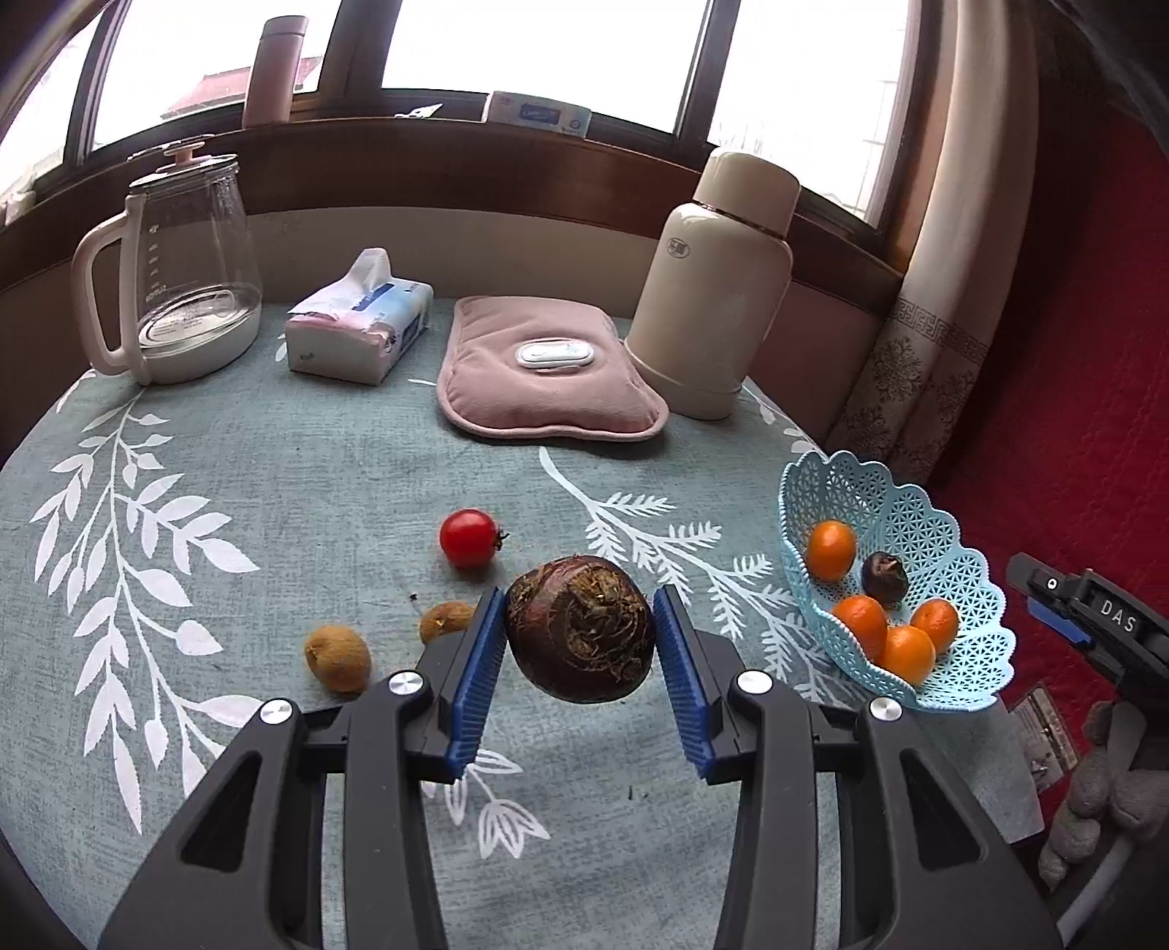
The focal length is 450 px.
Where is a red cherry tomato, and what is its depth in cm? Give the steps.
Position in the image: (470, 539)
Edge pixels: (447, 516), (491, 560)
Span in the image = sqrt((491 - 447)**2 + (560 - 516)**2) = 62 px
True span ~ 3.0 cm
Distance = focal length * true span / span in the image = 450 * 3.0 / 62 = 21.8 cm
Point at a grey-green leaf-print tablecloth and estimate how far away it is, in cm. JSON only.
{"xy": [293, 475], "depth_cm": 22.8}
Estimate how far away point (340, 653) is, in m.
0.146
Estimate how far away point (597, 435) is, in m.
0.307
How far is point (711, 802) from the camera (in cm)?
15.0
